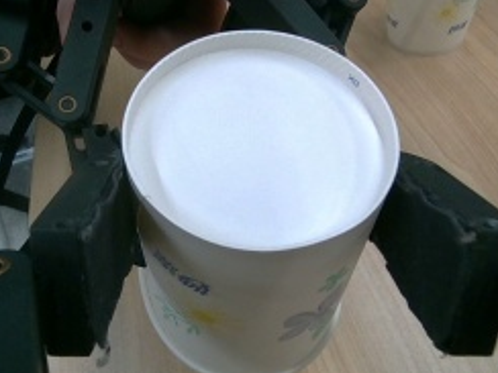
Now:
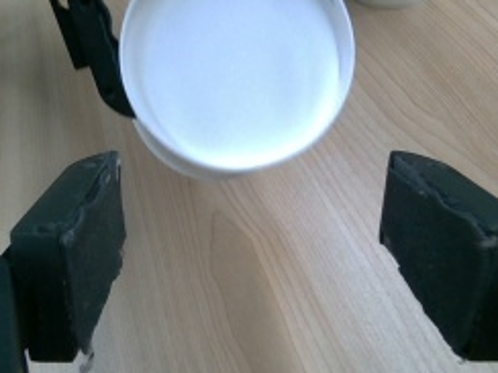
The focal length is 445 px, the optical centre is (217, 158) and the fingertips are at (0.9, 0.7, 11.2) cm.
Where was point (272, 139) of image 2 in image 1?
[301, 221]
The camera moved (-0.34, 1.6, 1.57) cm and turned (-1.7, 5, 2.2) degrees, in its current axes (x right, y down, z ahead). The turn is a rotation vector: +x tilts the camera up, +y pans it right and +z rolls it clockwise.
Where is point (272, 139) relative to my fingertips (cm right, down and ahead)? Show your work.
Same point in image 1: (301, 221)
Lens distortion: small
Without the rotation = (301, 221) rotated by (1.7, -5, -2.2) degrees = (263, 204)
Disparity in y = 204 - 139 = 65 px
Pixels from centre = 204 - 158 = 46 px
Depth = (focal length * move down - pixels from centre * move ahead) / disparity = (445 * 1.6 - 46 * 1.57) / 65 = (712 - 72.22) / 65 = 639.78 / 65 = 9.8 cm
Right of the camera = (x - centre x) * depth / focal length = (272 - 217) * 9.8 / 445 = 1.2 cm
Down from the camera = (y - centre y) * depth / focal length = (139 - 158) * 9.8 / 445 = -0.4 cm
From the fingertips = (right, down, depth) - fingertips = (1.2, -0.4, 9.8) - (0.9, 0.7, 11.2) = (0.3, -1.1, -1.4) cm
Between the fingers? maybe
